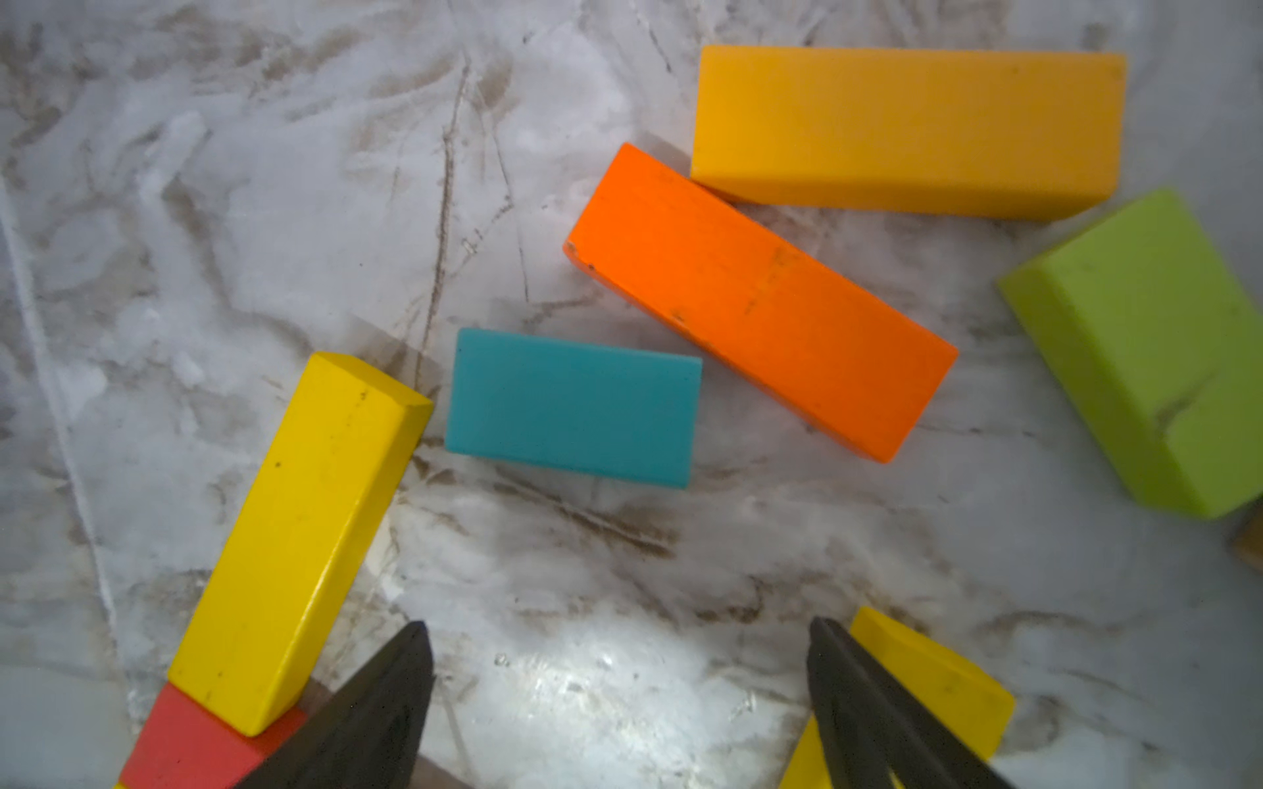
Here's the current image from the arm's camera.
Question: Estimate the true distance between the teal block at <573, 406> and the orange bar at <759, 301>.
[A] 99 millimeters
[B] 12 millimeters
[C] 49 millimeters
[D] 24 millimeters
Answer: C

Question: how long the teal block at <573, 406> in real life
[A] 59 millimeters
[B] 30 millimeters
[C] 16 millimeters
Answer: A

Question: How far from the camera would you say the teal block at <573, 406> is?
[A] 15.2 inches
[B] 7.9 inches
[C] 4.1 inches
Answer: C

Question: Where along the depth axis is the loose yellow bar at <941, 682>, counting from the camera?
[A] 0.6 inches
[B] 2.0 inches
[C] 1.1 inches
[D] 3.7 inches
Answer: D

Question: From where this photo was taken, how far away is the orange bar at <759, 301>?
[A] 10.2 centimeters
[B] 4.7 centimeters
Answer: A

